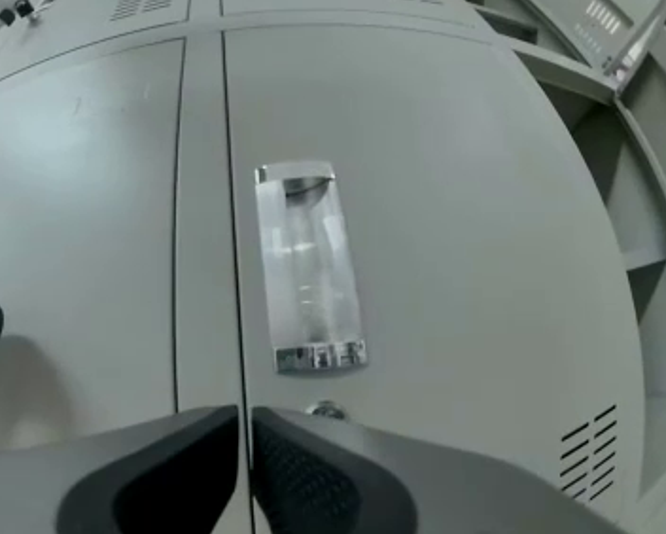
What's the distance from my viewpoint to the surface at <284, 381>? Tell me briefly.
The distance from the camera to the surface at <284, 381> is 12.1 cm.
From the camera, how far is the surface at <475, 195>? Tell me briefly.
The z-distance from the camera to the surface at <475, 195> is 17.5 cm.
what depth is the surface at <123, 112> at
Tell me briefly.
From the lens, the surface at <123, 112> is about 14.3 cm away.
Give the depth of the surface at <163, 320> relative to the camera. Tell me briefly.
The z-distance from the camera to the surface at <163, 320> is 11.5 cm.
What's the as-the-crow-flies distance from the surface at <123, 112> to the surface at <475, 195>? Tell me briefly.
The Euclidean distance from the surface at <123, 112> to the surface at <475, 195> measures 23.4 cm.
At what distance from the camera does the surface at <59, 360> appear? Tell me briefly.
The surface at <59, 360> lies at roughly 9.5 cm from the camera.
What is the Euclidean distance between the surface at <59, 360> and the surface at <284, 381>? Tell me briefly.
The estimated distance from the surface at <284, 381> to the surface at <59, 360> is 11.5 cm.
